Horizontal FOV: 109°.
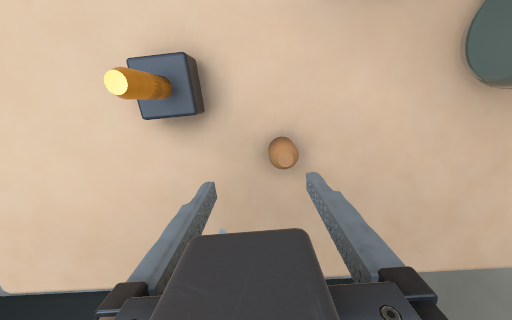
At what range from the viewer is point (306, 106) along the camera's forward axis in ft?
0.73

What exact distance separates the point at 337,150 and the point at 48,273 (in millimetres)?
506

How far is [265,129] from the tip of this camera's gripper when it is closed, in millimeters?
89

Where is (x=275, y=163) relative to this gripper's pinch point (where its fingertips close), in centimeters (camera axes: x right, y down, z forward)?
(1.7, -1.9, 3.7)

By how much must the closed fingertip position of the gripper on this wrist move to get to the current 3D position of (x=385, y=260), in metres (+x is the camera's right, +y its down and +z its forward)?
(0.046, 0.016, -0.096)

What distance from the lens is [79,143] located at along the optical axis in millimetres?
242

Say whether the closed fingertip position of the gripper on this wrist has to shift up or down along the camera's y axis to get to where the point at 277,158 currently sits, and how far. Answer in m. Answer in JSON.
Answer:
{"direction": "up", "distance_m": 0.025}

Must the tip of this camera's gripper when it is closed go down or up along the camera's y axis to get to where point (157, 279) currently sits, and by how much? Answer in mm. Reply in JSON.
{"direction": "down", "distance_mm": 25}

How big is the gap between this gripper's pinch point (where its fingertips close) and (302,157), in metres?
0.10

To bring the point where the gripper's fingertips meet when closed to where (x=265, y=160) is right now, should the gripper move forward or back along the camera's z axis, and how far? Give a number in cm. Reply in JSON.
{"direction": "forward", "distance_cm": 7.7}

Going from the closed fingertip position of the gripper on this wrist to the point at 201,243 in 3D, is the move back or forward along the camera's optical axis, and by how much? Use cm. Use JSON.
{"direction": "back", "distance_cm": 12.1}

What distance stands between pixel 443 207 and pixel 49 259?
24.08 inches

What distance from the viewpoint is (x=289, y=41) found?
201 mm

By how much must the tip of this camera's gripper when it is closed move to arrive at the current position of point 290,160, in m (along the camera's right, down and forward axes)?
(0.033, -0.022, 0.030)

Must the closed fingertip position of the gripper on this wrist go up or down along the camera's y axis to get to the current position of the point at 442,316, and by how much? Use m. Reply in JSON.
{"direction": "down", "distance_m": 0.022}

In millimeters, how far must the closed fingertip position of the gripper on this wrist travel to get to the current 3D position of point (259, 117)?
96

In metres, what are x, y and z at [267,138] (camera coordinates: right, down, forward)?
(0.015, -0.027, 0.235)

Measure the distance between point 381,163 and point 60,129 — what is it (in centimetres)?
41.4

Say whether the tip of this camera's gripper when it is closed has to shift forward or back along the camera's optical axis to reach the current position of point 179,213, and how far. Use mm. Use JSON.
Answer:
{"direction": "back", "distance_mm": 47}

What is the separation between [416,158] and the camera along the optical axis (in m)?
0.24
